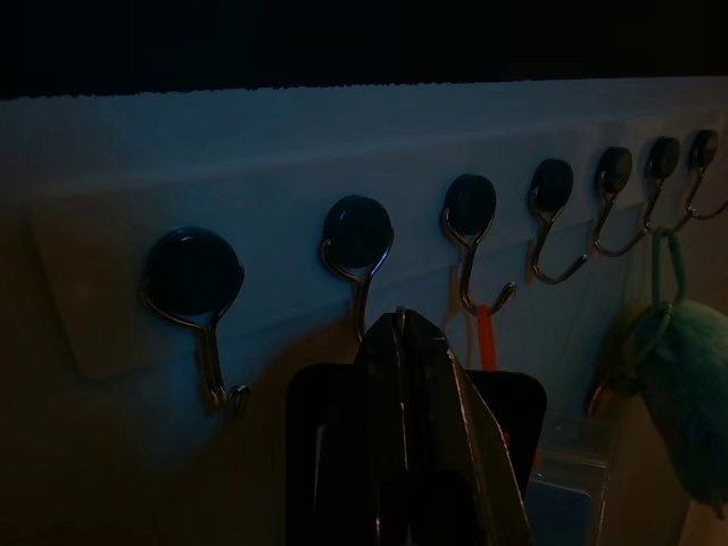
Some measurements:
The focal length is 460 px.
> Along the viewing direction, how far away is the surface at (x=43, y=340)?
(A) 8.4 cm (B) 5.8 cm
A
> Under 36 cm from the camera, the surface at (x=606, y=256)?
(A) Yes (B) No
A
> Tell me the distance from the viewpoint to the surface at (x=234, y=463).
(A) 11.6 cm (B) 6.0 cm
A
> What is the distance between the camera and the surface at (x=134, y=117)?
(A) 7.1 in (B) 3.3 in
B
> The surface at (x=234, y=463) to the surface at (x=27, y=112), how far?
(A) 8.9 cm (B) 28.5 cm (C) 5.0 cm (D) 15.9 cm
A
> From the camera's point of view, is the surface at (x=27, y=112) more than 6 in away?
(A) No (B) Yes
A
